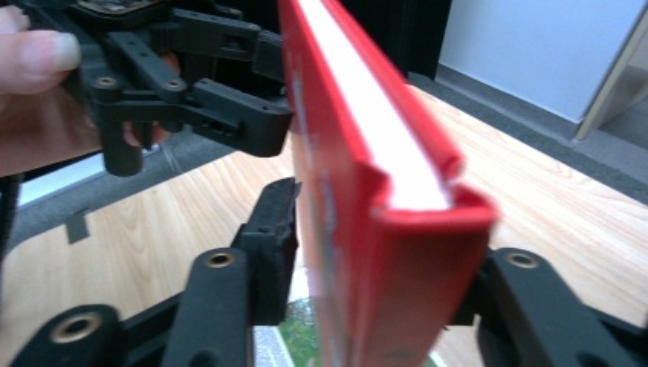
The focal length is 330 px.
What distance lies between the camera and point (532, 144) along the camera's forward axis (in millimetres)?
1346

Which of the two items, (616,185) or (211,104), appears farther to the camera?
(616,185)

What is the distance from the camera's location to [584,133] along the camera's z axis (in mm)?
1317

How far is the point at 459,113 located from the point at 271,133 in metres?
0.437

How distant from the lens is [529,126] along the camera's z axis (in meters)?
1.436

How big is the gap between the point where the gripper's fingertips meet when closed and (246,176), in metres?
0.333

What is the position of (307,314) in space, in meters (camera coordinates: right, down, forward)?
(-0.013, 0.110, 0.278)

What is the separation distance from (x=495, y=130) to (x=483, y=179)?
10.8 cm

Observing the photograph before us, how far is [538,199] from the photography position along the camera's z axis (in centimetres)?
36.8

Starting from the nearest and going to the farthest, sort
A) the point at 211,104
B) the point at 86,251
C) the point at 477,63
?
the point at 211,104, the point at 86,251, the point at 477,63

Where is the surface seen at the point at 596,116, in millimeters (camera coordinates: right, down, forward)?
(1070, -259, 1285)

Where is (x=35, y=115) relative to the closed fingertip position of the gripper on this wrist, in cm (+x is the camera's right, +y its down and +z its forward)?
(-15.9, -4.2, 6.0)

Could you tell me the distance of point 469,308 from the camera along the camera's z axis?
0.244 ft

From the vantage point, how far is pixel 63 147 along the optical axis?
0.614ft

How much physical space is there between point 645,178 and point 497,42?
76.3 centimetres

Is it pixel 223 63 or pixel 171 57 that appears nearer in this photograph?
pixel 171 57

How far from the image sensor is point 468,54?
5.248ft

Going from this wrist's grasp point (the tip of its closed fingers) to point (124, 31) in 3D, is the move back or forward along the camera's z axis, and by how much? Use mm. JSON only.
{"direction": "forward", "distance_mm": 33}

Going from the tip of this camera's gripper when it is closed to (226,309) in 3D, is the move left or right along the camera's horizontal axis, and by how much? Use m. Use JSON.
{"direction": "left", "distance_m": 0.025}

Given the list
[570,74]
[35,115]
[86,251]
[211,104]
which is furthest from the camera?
[570,74]

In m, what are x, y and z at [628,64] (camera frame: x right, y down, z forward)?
(1.045, -0.404, 1.128)

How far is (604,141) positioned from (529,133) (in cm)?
27.2

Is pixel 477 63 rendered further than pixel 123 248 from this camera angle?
Yes

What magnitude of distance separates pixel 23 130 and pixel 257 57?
12.9 centimetres

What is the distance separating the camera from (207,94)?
127mm

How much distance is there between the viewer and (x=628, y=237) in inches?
12.81

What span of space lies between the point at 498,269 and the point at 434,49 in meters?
1.538
